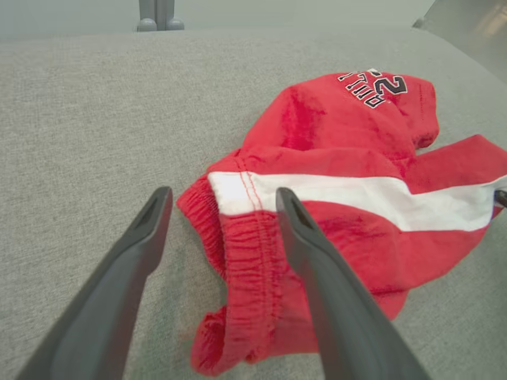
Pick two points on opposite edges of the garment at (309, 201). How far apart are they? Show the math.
Real size: about 14.7 cm
Edge pixels: (252, 127), (396, 314)
Size in the image = sqrt((396 - 252)^2 + (314 - 127)^2) = 236 px
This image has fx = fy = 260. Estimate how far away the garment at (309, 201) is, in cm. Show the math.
Depth = focal length * real size / size in the image = 260 * 14.7 / 236 = 16.2 cm
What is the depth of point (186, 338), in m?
0.14
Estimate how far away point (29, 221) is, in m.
0.15
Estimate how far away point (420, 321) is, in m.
0.17
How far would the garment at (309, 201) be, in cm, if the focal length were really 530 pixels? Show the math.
Depth = focal length * real size / size in the image = 530 * 14.7 / 236 = 33.0 cm
